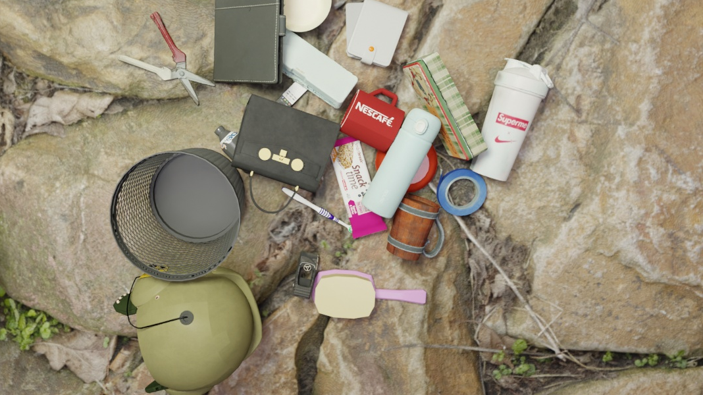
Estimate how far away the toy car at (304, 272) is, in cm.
119.6
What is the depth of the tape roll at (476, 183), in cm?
118.7
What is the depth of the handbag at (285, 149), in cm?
112.6
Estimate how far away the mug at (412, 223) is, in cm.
117.5
